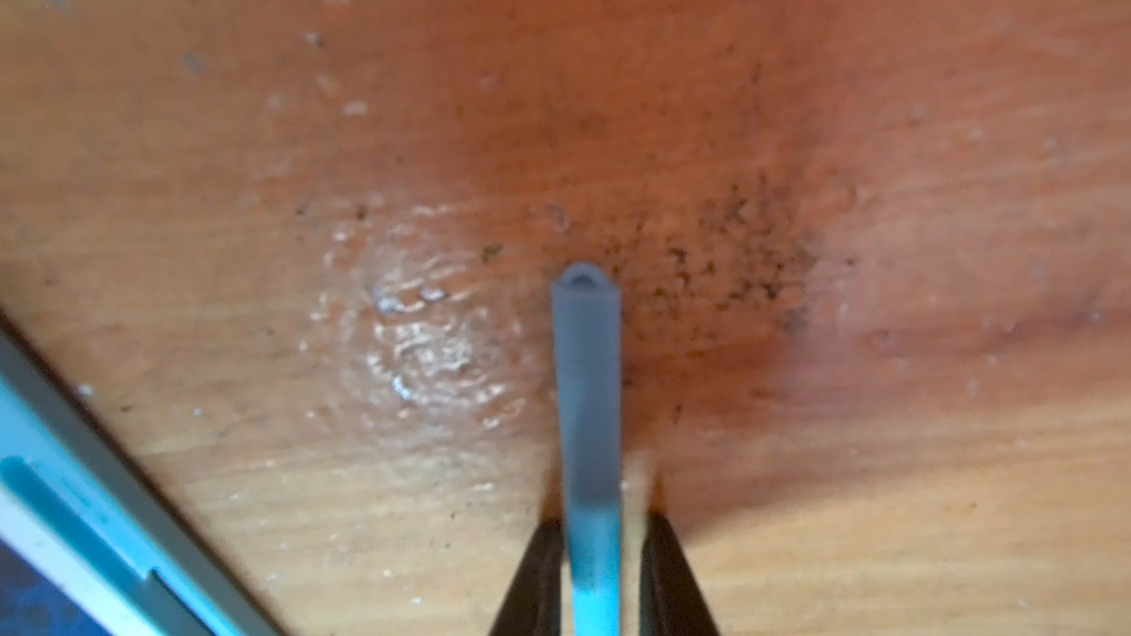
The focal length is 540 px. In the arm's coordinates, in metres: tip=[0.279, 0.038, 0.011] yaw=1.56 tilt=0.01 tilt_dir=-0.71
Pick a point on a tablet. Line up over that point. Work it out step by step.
Tablet: at (41, 611)
Going straight down, the gripper lands at: (609, 555)
Gap right in the picture ≈ -0.104 m
Gap up in the picture ≈ -0.013 m
Picture right, in the arm's axes = (cos(yaw), sin(yaw)) = (cos(1.56), sin(1.56)) = (0.011, 1.000)
Picture up, in the arm's axes = (-sin(yaw), cos(yaw)) = (-1.000, 0.011)
Move = gap right × picture right + gap up × picture up = -0.104 × (0.011, 1.000) + (-0.013) × (-1.000, 0.011) = (0.012, -0.104) m
New position = tip + move = (0.279, 0.038) + (0.012, -0.104) = (0.291, -0.066) m
Length of the move = √(0.012² + (-0.104)²) = 0.105 m
Lined up before moving (within 0.02 m)? 0.105 ≥ 0.02, so no
